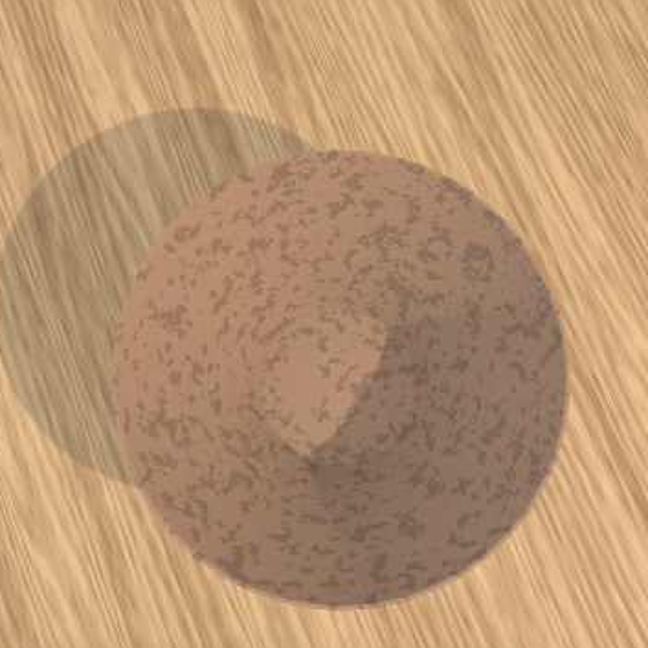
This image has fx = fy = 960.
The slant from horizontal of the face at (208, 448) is 56 deg.
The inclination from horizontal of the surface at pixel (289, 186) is 58 deg.
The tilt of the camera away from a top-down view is 9 deg.
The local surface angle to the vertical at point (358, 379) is 90 deg.
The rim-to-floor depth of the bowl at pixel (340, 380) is 5.7 centimetres.
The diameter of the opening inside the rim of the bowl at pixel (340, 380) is 12.9 centimetres.
